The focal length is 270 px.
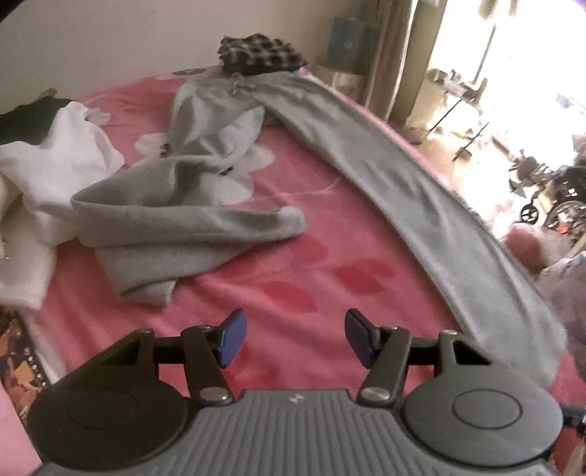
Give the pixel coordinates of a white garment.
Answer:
(55, 154)

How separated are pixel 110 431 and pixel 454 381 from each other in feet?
0.289

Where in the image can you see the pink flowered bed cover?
(293, 286)

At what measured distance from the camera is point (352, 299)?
29.5 centimetres

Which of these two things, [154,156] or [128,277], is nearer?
[128,277]

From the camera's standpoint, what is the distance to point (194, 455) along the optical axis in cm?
4.0

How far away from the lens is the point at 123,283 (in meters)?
0.227

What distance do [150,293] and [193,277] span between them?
4.9 centimetres

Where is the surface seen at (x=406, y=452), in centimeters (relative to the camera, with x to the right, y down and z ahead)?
(2.2, 4.2, 4.2)

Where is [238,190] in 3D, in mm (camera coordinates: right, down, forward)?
(-81, -79, 357)

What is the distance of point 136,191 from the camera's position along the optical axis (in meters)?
0.275

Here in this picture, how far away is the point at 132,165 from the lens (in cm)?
37.1

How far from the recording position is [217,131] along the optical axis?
35.3cm

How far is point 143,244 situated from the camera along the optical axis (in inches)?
9.81

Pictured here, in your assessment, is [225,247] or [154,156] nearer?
[225,247]

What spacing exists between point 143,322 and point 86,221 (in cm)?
12.9

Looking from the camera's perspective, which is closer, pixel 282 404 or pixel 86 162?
pixel 282 404

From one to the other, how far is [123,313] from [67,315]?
0.080 metres

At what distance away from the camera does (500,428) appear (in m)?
0.040
